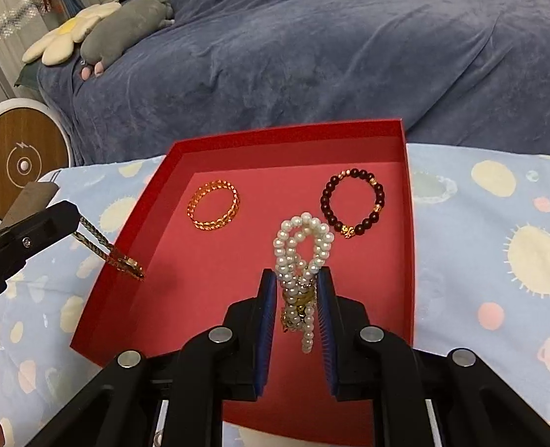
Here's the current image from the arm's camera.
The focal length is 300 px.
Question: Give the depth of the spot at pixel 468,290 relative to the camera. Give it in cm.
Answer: about 18.0 centimeters

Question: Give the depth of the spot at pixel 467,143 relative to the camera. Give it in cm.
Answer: about 58.5 centimeters

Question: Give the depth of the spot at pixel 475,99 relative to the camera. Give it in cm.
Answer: about 52.5 centimeters

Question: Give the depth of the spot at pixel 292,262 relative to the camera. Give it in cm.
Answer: about 12.7 centimeters

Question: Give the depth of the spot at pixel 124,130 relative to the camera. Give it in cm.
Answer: about 92.7 centimeters

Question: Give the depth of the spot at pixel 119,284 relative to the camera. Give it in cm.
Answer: about 24.6 centimeters

